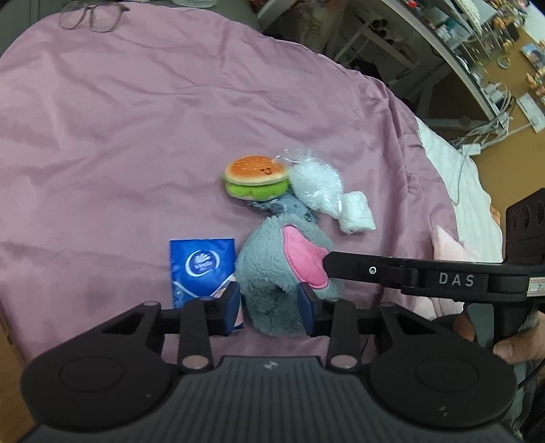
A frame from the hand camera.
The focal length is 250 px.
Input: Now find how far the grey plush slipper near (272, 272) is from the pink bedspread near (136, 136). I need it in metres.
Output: ~0.189 metres
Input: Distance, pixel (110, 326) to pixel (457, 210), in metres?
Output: ~0.713 metres
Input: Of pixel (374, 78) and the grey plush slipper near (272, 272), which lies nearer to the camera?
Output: The grey plush slipper near (272, 272)
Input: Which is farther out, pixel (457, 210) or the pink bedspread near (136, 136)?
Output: Pixel (457, 210)
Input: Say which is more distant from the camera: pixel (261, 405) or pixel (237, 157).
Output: Pixel (237, 157)
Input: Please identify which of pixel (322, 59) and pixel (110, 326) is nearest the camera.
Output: Pixel (110, 326)
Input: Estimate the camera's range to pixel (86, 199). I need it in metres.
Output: ~0.177 metres
